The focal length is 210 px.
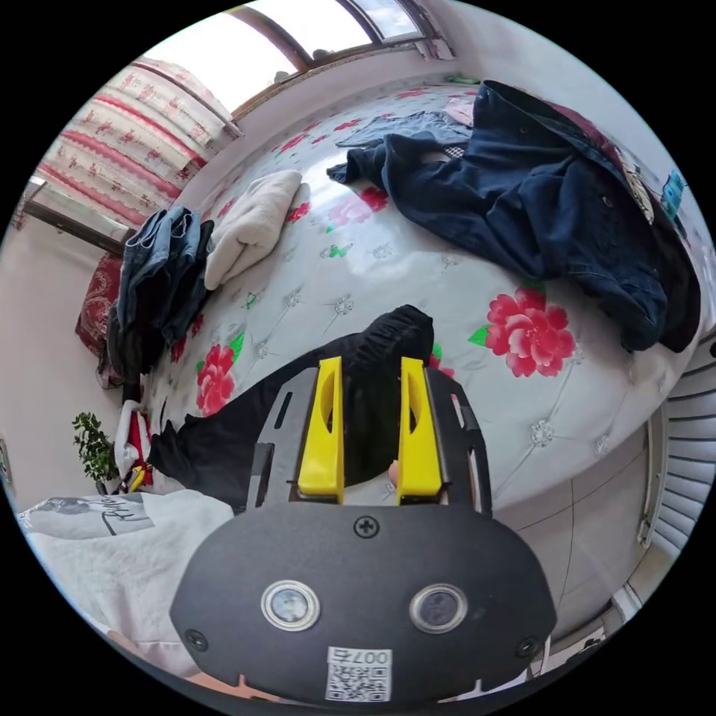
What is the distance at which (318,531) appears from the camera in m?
0.044

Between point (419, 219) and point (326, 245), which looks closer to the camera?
point (419, 219)

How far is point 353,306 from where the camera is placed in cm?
35.2

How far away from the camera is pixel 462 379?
10.17 inches

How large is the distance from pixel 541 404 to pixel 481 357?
10.5 cm

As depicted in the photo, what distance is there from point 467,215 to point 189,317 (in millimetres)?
861

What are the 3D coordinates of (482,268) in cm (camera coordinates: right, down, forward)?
(19.9, -15.1, 27.4)

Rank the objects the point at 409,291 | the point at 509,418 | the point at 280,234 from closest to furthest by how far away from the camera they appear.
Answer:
the point at 509,418
the point at 409,291
the point at 280,234

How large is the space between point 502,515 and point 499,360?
21.0 cm

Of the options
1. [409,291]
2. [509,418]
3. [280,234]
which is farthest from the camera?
[280,234]

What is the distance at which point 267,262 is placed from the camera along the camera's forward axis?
0.494 metres

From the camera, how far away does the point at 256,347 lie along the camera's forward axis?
434 mm

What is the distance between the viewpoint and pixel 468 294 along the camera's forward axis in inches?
10.90

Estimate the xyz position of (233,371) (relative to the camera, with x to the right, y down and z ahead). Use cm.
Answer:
(-29.6, 1.8, 45.6)

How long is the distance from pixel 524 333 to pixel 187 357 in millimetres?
906

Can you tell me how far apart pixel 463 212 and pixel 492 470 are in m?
0.394

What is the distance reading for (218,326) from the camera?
1.754ft

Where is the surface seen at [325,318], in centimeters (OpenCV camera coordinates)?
(-5.5, -8.4, 37.1)

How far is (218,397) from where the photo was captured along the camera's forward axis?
0.465 metres

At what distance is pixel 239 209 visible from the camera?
0.475 metres

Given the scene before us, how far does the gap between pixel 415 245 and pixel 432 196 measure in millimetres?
98

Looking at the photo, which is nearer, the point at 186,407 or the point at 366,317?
the point at 366,317

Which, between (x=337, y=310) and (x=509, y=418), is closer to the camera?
(x=509, y=418)
